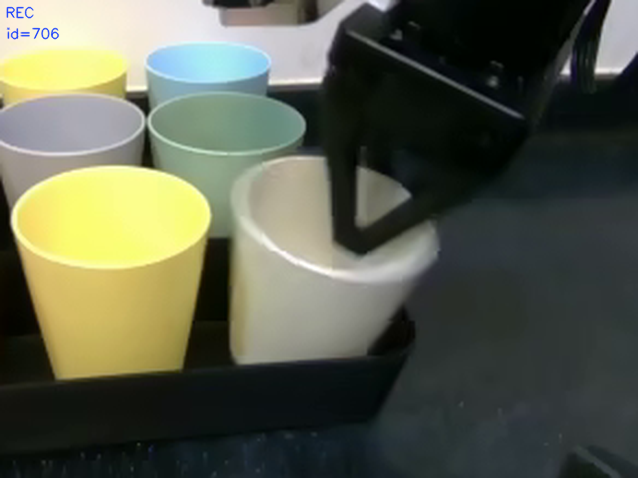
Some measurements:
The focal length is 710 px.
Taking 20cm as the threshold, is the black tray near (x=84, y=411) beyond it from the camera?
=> Yep
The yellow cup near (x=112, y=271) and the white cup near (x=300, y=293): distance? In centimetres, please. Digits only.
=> 7.1
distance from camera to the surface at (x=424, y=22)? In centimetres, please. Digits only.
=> 23.0
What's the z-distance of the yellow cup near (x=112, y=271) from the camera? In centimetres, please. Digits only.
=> 23.2
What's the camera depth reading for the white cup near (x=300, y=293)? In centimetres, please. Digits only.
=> 26.5
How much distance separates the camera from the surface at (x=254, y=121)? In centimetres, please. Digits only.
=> 37.0
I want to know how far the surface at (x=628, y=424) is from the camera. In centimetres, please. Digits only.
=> 32.9
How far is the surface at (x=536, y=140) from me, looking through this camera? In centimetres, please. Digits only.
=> 58.4
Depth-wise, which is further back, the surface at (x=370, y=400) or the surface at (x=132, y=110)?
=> surface at (x=132, y=110)
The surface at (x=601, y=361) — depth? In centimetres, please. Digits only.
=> 36.4
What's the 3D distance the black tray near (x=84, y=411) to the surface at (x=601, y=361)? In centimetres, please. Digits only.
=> 24.4
